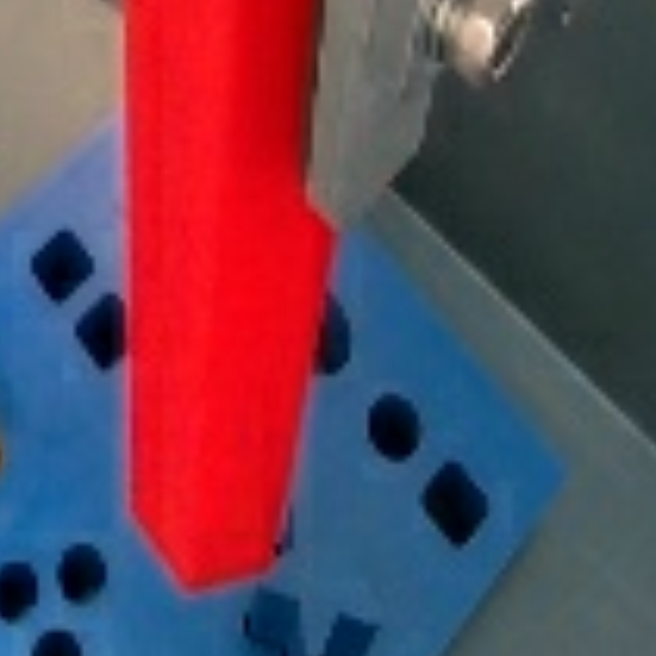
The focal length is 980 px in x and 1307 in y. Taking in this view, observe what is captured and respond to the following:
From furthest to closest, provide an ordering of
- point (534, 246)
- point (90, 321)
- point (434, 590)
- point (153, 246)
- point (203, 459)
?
point (534, 246) → point (90, 321) → point (434, 590) → point (203, 459) → point (153, 246)

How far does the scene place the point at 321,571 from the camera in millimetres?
339

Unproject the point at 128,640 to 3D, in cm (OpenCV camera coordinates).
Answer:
(-7.7, 8.9, 37.1)

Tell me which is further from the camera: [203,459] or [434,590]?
[434,590]

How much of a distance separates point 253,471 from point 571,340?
1.036ft

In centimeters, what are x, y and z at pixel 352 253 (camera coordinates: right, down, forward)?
(1.0, -2.6, 44.3)

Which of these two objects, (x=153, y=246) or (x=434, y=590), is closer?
(x=153, y=246)

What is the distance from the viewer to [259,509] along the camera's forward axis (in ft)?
0.725

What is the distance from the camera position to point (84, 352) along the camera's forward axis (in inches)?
16.09

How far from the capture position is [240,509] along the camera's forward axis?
217 mm

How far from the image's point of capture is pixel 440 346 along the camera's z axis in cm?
43.3

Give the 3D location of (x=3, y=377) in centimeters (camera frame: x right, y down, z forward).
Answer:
(-13.7, 1.6, 40.0)

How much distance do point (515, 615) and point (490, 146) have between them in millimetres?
162

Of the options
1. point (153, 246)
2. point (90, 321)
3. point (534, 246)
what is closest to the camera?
point (153, 246)

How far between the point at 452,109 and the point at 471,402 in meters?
0.117

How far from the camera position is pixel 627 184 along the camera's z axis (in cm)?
44.1

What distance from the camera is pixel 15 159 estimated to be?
0.494 m

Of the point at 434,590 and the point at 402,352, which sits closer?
the point at 434,590

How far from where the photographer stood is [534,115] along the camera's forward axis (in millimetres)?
455

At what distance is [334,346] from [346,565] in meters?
0.117

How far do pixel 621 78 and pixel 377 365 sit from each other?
0.136 m

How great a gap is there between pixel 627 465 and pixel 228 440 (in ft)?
1.082

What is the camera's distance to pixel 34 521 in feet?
1.249
